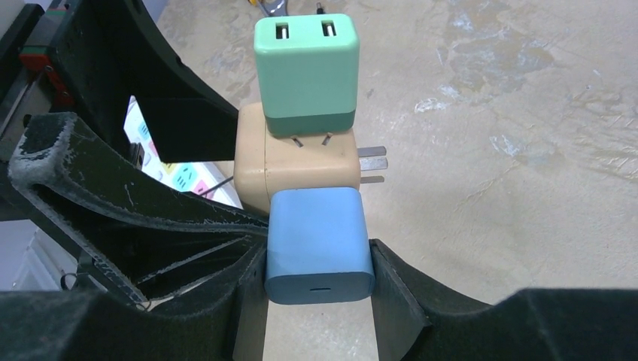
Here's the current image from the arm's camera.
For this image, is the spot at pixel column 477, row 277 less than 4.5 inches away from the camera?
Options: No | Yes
No
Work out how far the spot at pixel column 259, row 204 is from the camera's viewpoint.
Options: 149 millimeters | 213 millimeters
149 millimeters
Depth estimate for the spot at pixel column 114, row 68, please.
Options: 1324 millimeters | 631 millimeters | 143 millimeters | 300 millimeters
143 millimeters
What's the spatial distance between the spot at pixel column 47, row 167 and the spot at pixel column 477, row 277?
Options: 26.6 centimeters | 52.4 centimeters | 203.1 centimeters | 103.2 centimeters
26.6 centimeters
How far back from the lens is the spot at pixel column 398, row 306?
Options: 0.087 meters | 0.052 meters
0.087 meters
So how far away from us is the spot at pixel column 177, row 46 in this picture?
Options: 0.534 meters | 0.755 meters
0.534 meters
